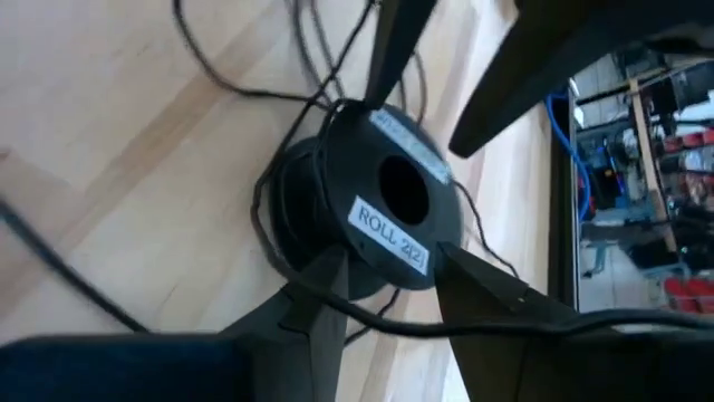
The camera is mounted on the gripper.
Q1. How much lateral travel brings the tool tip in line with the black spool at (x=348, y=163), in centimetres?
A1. 1.3 cm left

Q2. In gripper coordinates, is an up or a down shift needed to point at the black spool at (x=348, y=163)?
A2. up

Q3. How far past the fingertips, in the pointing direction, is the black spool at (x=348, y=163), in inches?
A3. 0.5 in

